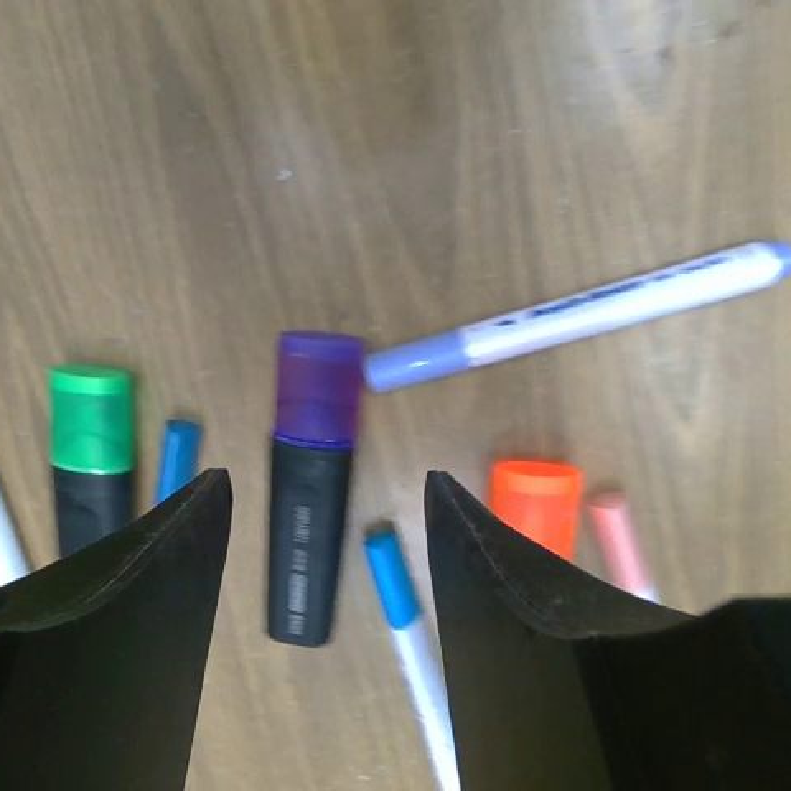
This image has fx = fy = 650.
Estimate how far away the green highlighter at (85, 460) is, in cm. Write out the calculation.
Physical span ~ 2.6 cm
Endpoints: (51, 461), (134, 459)
Span in the image = sqrt((134 - 51)**2 + (461 - 459)**2) = 83 px
Depth = focal length * physical span / span in the image = 650 * 2.6 / 83 = 20.4 cm
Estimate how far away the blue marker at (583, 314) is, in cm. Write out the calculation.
Physical span ~ 1.2 cm
Endpoints: (578, 295), (589, 335)
Span in the image = sqrt((589 - 578)**2 + (335 - 295)**2) = 41 px
Depth = focal length * physical span / span in the image = 650 * 1.2 / 41 = 19.0 cm
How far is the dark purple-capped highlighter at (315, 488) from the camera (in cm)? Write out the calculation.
Physical span ~ 2.4 cm
Endpoints: (270, 486), (346, 491)
Span in the image = sqrt((346 - 270)**2 + (491 - 486)**2) = 76 px
Depth = focal length * physical span / span in the image = 650 * 2.4 / 76 = 20.5 cm
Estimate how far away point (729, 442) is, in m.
0.20
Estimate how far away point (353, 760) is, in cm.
24.1
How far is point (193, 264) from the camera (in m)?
0.20
